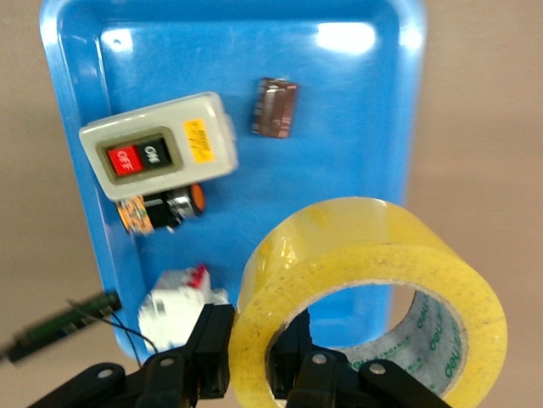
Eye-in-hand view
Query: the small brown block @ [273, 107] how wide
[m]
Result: About 0.028 meters.
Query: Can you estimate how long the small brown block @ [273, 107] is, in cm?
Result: About 4.4 centimeters.
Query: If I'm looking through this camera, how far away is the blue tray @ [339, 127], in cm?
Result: About 27.6 centimeters.
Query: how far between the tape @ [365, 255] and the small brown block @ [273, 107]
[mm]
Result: About 169 millimeters.
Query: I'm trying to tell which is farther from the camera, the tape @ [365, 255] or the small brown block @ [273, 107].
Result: The small brown block.
